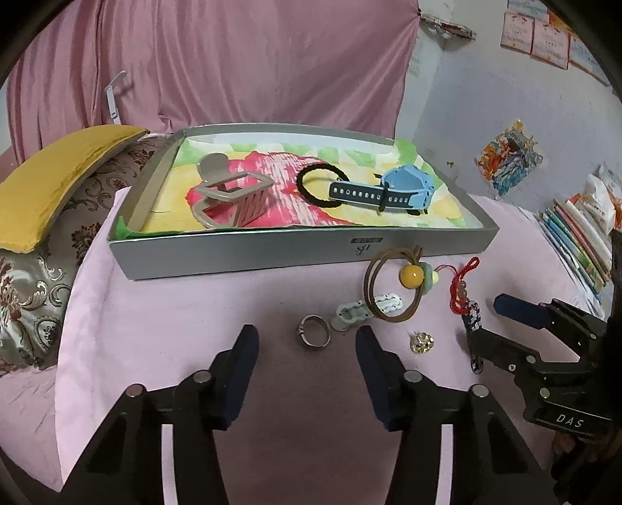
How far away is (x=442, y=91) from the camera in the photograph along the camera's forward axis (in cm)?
93.8

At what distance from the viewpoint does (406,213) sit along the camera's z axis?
0.758ft

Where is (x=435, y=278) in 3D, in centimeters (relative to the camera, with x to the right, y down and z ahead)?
(9.5, 0.6, 16.0)

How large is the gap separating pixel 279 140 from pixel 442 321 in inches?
12.21

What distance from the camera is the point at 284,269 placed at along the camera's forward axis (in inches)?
6.28

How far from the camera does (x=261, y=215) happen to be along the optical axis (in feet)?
0.62

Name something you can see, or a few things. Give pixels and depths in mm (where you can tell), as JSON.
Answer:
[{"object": "ring", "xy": [314, 330]}, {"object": "grey tray", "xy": [241, 256], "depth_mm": 139}]

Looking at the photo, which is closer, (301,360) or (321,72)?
(301,360)

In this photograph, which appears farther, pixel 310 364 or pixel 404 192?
pixel 404 192

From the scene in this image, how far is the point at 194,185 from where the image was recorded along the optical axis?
21.1cm

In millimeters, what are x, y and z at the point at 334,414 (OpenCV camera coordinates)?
(14, 72, 104)

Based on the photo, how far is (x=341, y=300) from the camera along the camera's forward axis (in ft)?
0.50

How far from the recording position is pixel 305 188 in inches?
9.08

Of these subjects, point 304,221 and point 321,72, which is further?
point 321,72

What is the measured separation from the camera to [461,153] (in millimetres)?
966

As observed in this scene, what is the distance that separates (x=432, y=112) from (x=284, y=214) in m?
1.49

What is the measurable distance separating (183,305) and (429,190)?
23.5 centimetres

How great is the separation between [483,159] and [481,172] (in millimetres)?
67
